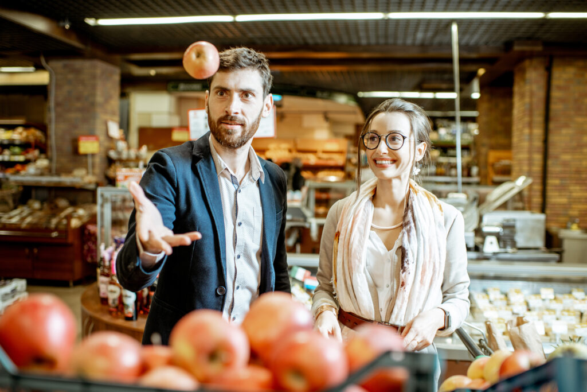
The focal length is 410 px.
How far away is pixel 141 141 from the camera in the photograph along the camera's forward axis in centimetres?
935

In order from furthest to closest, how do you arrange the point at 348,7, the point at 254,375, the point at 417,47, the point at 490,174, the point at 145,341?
the point at 490,174, the point at 417,47, the point at 348,7, the point at 145,341, the point at 254,375

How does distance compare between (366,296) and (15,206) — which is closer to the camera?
(366,296)

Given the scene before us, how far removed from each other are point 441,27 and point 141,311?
5.48 meters

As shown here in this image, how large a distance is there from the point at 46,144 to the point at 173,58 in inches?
121

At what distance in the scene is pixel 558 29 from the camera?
5961 mm

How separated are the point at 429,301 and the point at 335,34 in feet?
18.4

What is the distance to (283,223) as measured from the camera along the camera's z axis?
1.65 m

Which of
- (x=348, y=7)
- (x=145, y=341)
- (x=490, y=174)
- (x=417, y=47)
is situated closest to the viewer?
(x=145, y=341)

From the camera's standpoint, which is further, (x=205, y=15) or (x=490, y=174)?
(x=490, y=174)

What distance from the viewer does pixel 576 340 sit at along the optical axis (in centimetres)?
193

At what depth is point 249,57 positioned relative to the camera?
1.37 meters

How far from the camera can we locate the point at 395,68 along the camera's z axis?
25.0 feet

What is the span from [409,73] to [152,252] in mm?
8660

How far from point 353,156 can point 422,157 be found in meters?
11.7

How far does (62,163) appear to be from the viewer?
7.22 meters

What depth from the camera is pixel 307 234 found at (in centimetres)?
583

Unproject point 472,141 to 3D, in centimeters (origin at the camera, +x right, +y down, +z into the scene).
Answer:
(463, -141, 1066)

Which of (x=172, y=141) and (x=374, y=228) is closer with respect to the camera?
(x=374, y=228)

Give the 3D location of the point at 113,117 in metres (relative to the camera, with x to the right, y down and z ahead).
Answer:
(-3.33, -1.44, 7.59)

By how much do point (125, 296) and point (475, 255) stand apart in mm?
2557

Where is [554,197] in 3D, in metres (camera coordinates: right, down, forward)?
(4.31, 0.02, 6.80)

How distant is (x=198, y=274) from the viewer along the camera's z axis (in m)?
1.32
